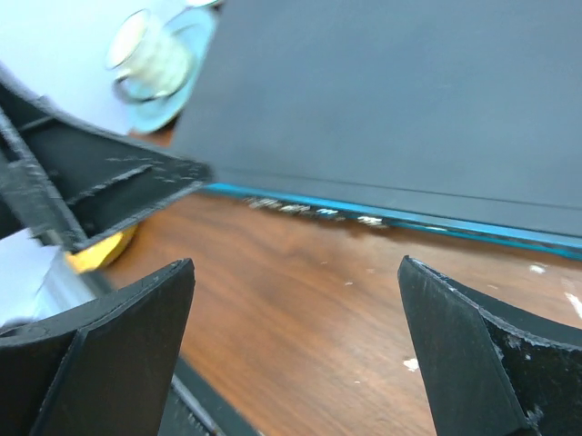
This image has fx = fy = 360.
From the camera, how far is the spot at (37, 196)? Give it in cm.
Around 16 centimetres.
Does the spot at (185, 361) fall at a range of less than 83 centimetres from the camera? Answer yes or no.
yes
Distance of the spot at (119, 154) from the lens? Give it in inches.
Its depth is about 7 inches.
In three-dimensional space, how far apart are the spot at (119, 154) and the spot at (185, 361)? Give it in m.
Roughly 0.28 metres in a straight line.
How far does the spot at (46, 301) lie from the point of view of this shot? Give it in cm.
Roughly 61 centimetres.
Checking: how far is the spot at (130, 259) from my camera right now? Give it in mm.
Depth: 507 millimetres.
